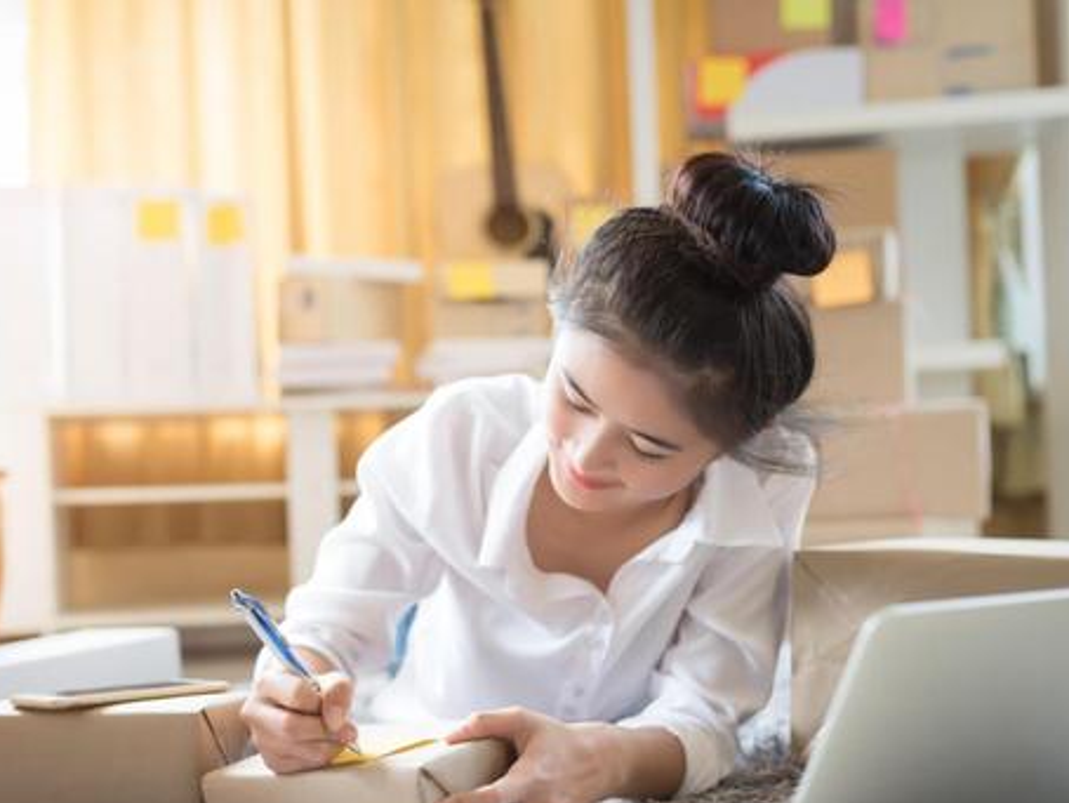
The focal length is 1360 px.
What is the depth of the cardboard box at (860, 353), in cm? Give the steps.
Edges: (860, 305), (860, 405)
Actual size ≈ 15.3 cm
Size in pixels = 405 - 305 = 100 px
Depth = focal length · actual size / size in pixels = 1360 · 15.3 / 100 = 208.1 cm
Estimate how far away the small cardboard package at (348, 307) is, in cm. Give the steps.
Edges: (279, 311), (402, 316)
Actual size ≈ 24.5 cm
Size in pixels = √((402 - 279)² + (316 - 311)²) = 123 px
Depth = focal length · actual size / size in pixels = 1360 · 24.5 / 123 = 270.9 cm
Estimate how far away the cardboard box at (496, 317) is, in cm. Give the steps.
Edges: (431, 320), (549, 318)
Actual size ≈ 23.6 cm
Size in pixels = √((549 - 431)² + (320 - 318)²) = 118 px
Depth = focal length · actual size / size in pixels = 1360 · 23.6 / 118 = 272.0 cm
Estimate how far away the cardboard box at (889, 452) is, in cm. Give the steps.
Edges: (821, 459), (991, 459)
Actual size ≈ 25.6 cm
Size in pixels = 991 - 821 = 170 px
Depth = focal length · actual size / size in pixels = 1360 · 25.6 / 170 = 204.8 cm
